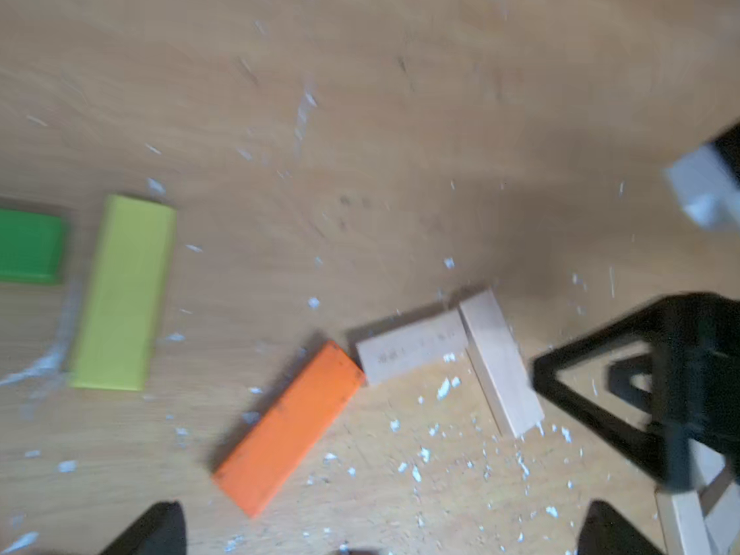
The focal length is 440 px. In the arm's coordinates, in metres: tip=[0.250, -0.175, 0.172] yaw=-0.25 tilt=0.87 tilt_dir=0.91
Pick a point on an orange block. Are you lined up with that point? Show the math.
Orange block: at (289, 425)
Where the gripper would land if lowered vertically: (246, 467)
Offset right in the picture ≈ 0.021 m
Offset up in the picture ≈ 0.019 m
Picture right, in the arm's axes = (cos(yaw), sin(yaw)) = (cos(-0.25), sin(-0.25)) = (0.969, -0.247)
Picture up, in the arm's axes = (-sin(yaw), cos(yaw)) = (0.247, 0.969)
Move = offset right × picture right + offset up × picture up = 0.021 × (0.969, -0.247) + 0.019 × (0.247, 0.969) = (0.025, 0.013) m
New position = tip + move = (0.250, -0.175) + (0.025, 0.013) = (0.275, -0.162) m
Distance to move = √(0.025² + 0.013²) = 0.028 m
Lined up (within 0.02 m)? 0.028 ≥ 0.02, so no
